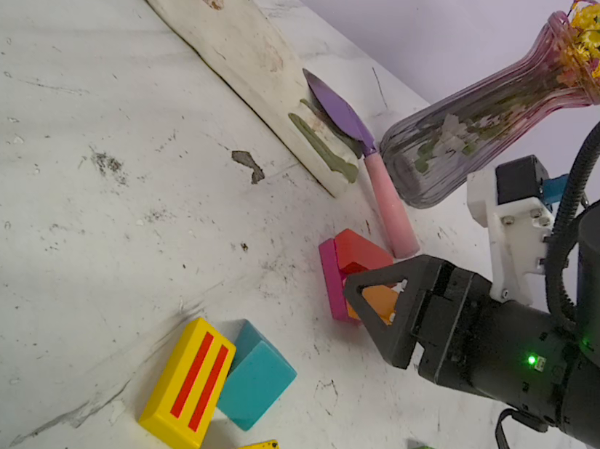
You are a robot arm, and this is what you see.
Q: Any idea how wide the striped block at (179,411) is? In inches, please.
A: 1.2
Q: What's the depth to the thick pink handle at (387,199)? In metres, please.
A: 0.487
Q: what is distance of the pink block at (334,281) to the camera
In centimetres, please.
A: 38.2
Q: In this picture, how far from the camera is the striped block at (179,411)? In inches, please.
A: 9.0
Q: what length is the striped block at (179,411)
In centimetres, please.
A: 5.8
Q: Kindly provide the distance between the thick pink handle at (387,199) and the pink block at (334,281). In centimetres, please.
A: 13.9
